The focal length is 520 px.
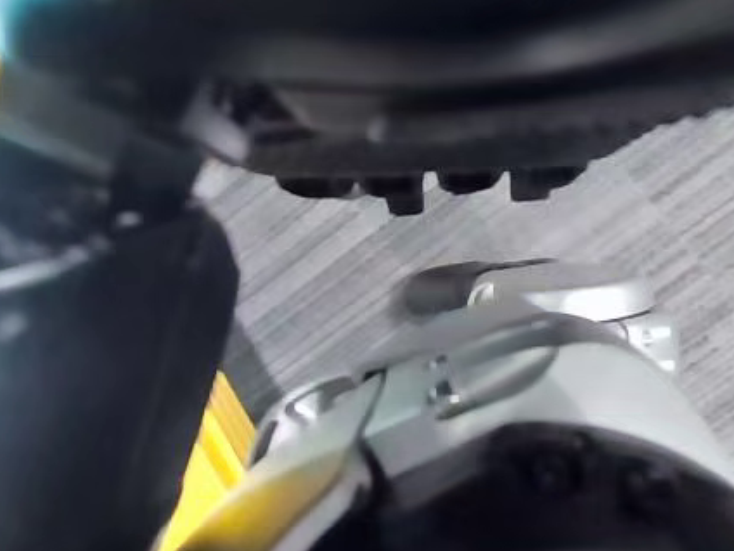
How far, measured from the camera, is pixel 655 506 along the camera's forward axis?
0.093 m

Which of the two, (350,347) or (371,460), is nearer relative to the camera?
(371,460)

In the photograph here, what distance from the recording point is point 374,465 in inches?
4.09

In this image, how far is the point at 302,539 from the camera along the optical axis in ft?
0.288

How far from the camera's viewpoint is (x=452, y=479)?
3.93 inches

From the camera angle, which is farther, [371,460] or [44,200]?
[371,460]

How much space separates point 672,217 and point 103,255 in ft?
2.257

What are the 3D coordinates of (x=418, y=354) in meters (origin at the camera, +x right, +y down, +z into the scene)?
(0.015, 0.024, 0.157)

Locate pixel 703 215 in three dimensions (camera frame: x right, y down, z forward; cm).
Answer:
(39.3, -6.9, 61.2)

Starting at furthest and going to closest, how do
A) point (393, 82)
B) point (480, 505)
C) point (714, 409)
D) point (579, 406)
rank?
point (714, 409) → point (579, 406) → point (480, 505) → point (393, 82)

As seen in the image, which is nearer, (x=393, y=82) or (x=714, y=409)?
(x=393, y=82)

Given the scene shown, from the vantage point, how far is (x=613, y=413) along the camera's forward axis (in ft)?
0.388

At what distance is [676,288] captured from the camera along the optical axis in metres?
0.613

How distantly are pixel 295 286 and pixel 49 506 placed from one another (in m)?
0.660

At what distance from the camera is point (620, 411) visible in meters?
0.120

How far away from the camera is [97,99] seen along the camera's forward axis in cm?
5.2

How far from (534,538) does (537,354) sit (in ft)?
0.195

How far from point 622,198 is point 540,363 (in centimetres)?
57.4

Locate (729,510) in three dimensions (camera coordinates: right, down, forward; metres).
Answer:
(0.068, 0.044, 0.096)

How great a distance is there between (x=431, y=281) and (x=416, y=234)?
0.212 feet

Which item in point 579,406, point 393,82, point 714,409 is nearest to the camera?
point 393,82

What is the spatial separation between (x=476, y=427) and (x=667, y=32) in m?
0.086

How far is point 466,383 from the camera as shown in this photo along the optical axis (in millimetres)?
126
